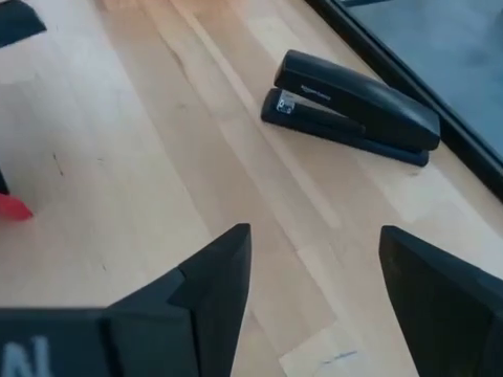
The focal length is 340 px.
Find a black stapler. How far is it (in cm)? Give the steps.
Pixel: (383, 124)
Edge pixels: (275, 84), (439, 135)
Span in the image = √((439 - 275)² + (135 - 84)²) = 172 px
Actual span ≈ 14.4 cm
Distance from the camera = focal length × actual span / span in the image = 340 × 14.4 / 172 = 28.5 cm
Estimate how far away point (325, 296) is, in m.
0.23
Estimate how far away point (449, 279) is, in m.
0.07
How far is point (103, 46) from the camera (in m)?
0.32
